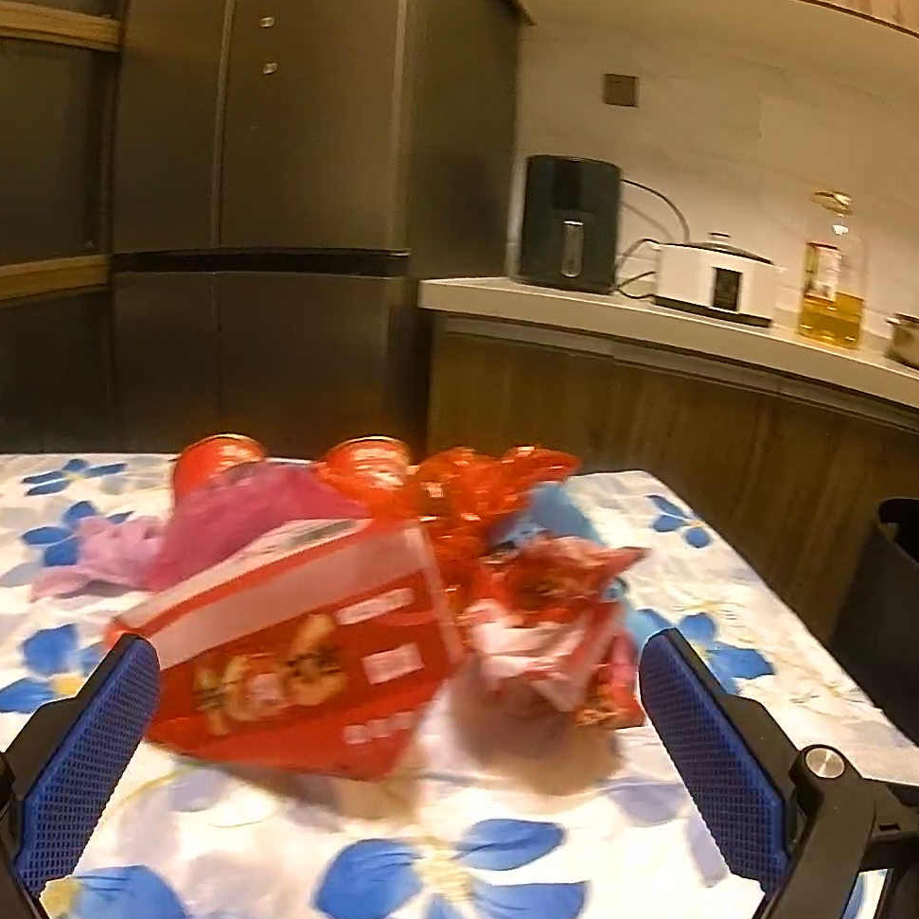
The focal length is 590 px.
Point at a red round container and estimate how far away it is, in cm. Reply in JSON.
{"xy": [215, 453], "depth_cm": 40.4}
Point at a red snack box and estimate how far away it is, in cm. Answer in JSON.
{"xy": [305, 654], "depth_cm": 20.1}
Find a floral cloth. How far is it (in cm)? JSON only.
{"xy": [525, 906], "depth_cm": 17.4}
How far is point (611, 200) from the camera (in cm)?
111.3
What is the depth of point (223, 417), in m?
1.104
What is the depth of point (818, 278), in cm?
93.8
